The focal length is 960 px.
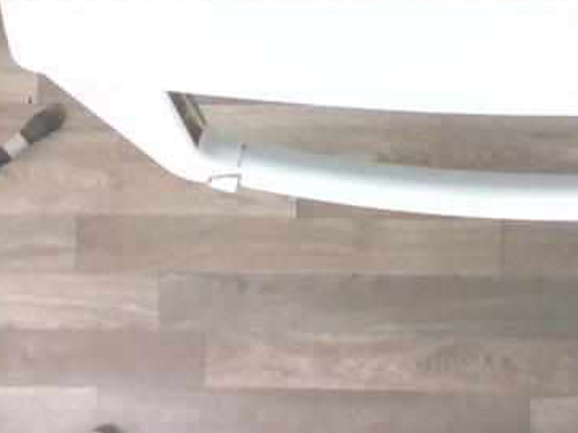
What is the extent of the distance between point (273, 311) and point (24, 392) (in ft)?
1.094

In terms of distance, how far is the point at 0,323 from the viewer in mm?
1266

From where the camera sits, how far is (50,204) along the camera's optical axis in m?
1.257

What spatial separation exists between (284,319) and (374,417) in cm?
16.7

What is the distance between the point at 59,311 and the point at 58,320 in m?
0.012

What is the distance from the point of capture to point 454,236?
48.15 inches

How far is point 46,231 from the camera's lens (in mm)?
1258

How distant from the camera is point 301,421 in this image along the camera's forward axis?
1.238 m

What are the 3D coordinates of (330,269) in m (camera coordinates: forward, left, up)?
(1.234, -0.053, -0.068)

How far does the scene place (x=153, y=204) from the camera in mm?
1248

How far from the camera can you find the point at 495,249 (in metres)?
1.219

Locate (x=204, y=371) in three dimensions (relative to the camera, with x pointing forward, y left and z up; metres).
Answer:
(1.247, 0.107, -0.197)

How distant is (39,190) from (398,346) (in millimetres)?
502

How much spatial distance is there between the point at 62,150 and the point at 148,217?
0.463 feet

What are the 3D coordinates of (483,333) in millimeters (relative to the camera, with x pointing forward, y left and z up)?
(1221, -244, -147)

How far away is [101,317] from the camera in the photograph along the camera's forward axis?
1.255 metres

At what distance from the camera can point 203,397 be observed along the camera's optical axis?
1248 millimetres

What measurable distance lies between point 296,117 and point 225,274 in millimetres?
224
